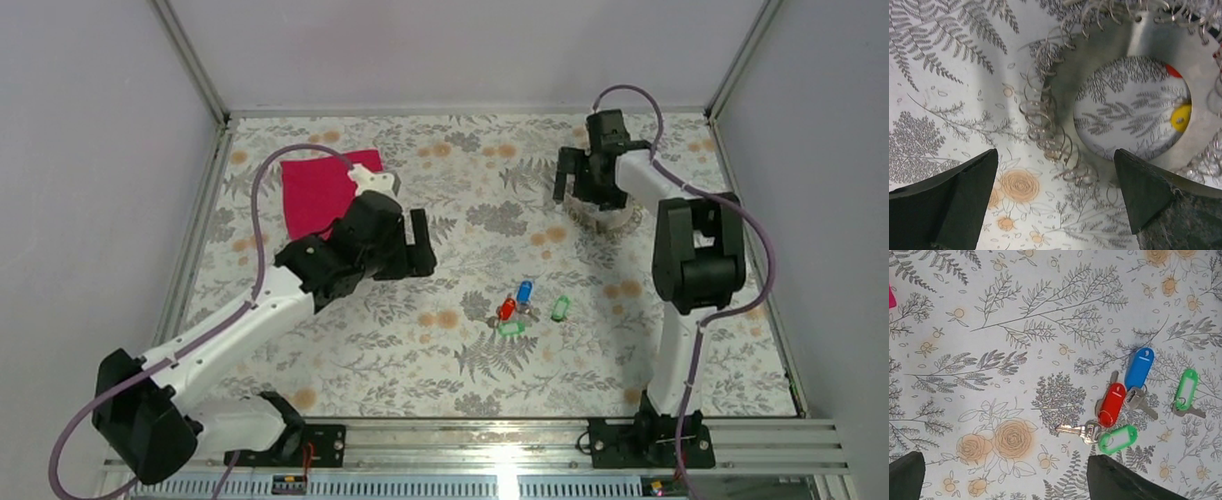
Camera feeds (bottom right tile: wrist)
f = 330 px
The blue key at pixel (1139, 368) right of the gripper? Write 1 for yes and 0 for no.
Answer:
1
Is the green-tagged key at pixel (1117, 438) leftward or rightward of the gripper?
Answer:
right
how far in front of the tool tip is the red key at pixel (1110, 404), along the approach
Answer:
15.2 cm
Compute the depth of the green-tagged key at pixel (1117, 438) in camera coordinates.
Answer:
35.5 cm
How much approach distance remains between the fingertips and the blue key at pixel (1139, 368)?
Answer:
18.2 cm
